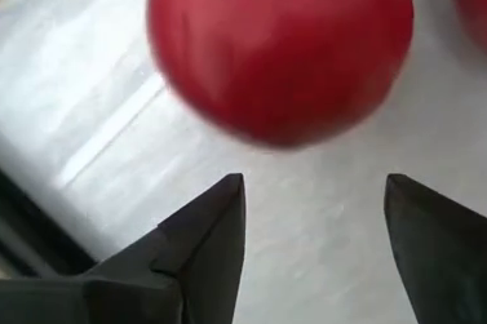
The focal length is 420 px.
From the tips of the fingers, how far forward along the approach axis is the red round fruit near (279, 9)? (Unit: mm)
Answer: The forward distance from the fingertips along the tool axis to the red round fruit near (279, 9) is 15 mm.
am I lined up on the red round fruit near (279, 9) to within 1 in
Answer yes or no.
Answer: no
